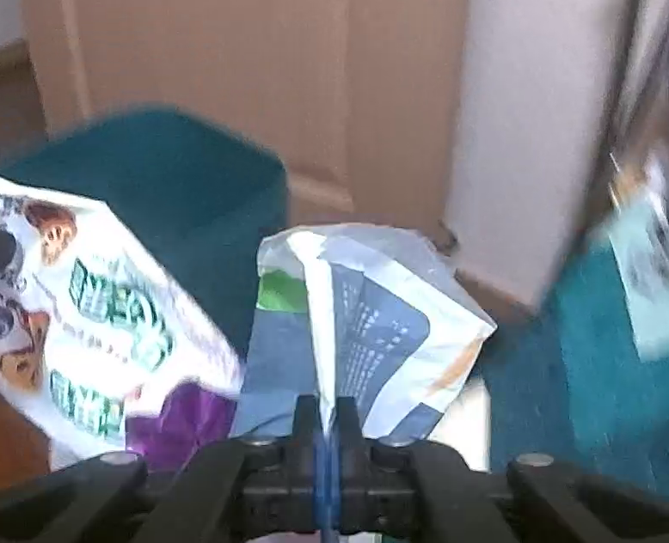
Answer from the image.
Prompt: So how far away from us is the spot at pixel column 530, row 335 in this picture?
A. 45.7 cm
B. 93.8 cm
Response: A

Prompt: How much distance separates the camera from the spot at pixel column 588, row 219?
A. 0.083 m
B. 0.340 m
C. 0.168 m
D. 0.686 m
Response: D

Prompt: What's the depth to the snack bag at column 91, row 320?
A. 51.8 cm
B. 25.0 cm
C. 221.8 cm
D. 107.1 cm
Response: B

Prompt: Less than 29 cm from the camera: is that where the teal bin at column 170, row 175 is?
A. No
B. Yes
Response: A

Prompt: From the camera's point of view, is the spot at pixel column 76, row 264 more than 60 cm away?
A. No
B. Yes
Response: A

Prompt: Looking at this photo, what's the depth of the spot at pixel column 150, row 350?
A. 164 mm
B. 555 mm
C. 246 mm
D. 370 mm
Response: C

